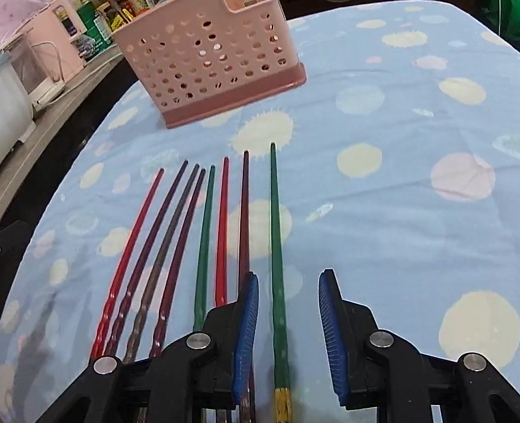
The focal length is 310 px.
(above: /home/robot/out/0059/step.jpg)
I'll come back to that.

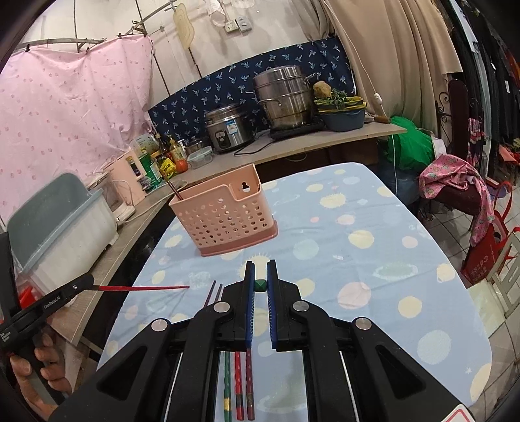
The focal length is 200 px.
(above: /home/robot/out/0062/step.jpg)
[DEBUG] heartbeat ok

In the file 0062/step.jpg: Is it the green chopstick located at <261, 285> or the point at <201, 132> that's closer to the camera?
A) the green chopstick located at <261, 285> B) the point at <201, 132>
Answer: A)
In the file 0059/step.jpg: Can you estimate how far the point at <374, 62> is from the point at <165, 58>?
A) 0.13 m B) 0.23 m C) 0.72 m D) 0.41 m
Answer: B)
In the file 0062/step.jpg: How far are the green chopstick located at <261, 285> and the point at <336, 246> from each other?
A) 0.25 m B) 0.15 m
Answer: A)
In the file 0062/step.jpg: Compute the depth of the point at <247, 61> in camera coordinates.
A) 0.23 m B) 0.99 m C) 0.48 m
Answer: B)
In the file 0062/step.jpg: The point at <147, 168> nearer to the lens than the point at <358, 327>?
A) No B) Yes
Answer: A)
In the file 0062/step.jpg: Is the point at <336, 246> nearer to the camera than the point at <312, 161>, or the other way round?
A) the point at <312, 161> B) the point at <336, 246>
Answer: B)
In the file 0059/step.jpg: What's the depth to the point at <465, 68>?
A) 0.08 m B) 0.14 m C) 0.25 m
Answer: C)
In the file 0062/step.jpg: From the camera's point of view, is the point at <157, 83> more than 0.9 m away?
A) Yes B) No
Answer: A)
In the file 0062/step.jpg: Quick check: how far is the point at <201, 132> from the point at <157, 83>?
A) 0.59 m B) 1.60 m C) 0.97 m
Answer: A)
